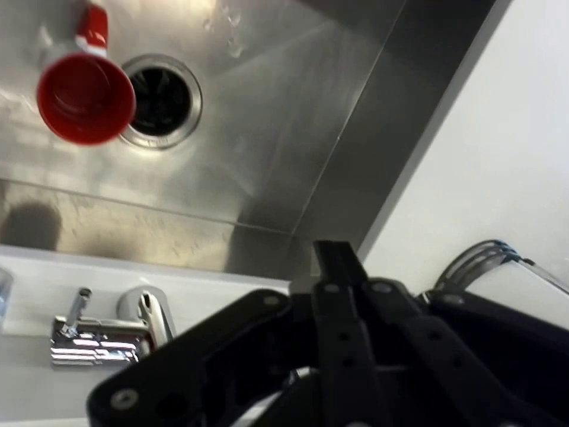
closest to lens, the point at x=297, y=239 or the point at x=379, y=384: the point at x=379, y=384
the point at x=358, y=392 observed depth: 79 mm
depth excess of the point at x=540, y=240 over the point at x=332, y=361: 675 mm
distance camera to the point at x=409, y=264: 652 mm
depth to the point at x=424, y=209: 600 mm
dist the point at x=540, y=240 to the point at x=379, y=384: 797 mm
